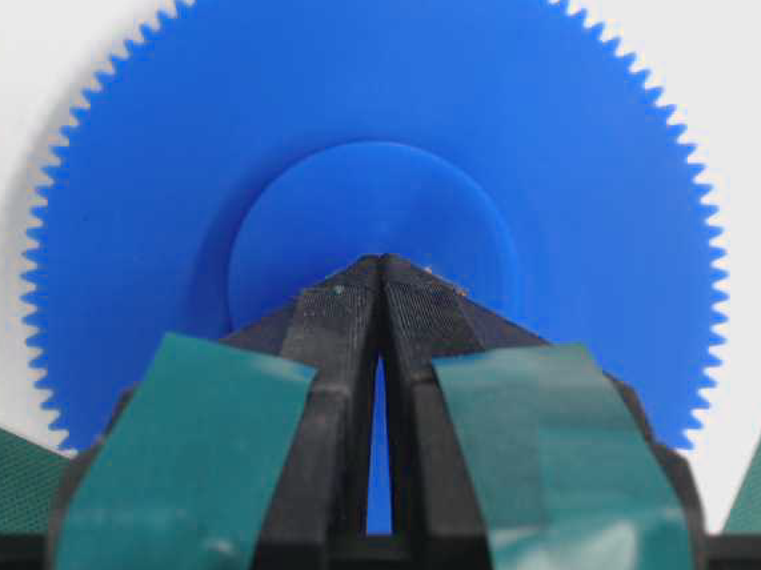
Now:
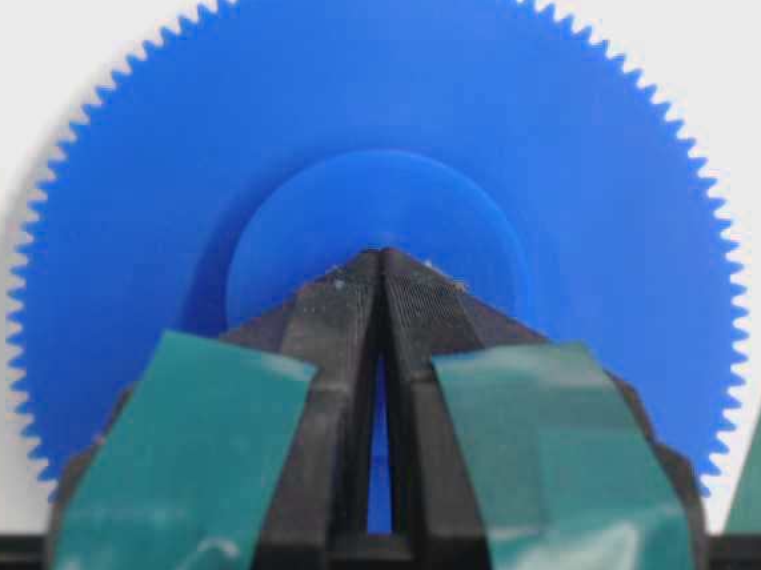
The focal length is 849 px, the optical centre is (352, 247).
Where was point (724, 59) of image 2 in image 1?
[742, 115]
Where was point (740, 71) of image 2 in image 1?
[756, 126]
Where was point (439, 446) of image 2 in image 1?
on the gripper
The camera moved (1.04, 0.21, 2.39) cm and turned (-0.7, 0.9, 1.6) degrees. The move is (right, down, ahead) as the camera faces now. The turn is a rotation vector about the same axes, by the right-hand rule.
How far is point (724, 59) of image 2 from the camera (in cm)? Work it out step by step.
In image 1: (742, 115)
Lens distortion: small
Corrected for the turn = (742, 115) rotated by (0.7, -0.9, -1.6) degrees = (723, 95)
Parallax in y = 95 - 59 = 36 px
Pixels from centre = 95 - 247 = -152 px
Depth = (focal length * move down - pixels from centre * move ahead) / parallax = (849 * 0.21 - (-152) * 2.39) / 36 = (178.29 - (-363.28)) / 36 = 541.57 / 36 = 15.0 cm
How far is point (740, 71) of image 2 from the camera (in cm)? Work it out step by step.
In image 1: (756, 126)
Lens distortion: small
Corrected for the turn = (756, 126) rotated by (0.7, -0.9, -1.6) degrees = (737, 105)
Parallax in y = 105 - 71 = 34 px
Pixels from centre = 105 - 247 = -142 px
Depth = (focal length * move down - pixels from centre * move ahead) / parallax = (849 * 0.21 - (-142) * 2.39) / 34 = (178.29 - (-339.38)) / 34 = 517.67 / 34 = 15.2 cm
